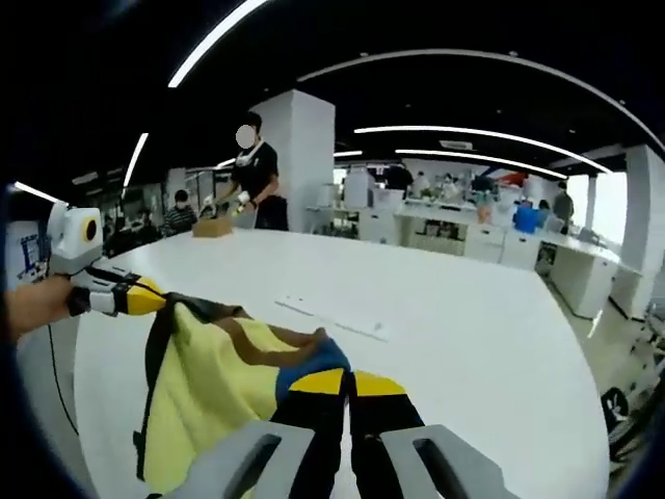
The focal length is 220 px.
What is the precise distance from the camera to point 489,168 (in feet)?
13.613

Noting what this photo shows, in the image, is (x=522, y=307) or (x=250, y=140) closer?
(x=522, y=307)

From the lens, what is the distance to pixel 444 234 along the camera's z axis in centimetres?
422.1

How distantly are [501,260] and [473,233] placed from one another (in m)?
0.401

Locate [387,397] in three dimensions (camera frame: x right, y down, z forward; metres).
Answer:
(0.018, 0.054, 0.078)

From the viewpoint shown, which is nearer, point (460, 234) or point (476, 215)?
point (476, 215)

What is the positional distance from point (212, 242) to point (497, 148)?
6.088 m

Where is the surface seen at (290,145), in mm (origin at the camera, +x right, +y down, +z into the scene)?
(-698, -1620, 2566)

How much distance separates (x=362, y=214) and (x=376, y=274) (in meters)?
1.852

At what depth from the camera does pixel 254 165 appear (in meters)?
1.357

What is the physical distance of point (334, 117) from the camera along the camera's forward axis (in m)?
3.164

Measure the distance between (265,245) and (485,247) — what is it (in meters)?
1.935

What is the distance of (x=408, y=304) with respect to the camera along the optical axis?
1.583 feet

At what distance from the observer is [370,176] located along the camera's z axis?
7.904 feet

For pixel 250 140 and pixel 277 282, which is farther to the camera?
pixel 250 140

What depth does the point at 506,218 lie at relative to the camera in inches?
66.98

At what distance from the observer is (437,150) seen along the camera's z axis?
15.688 feet

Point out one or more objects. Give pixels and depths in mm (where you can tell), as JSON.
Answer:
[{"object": "garment", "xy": [213, 387]}, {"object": "cardboard box", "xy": [213, 226], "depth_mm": 1184}]
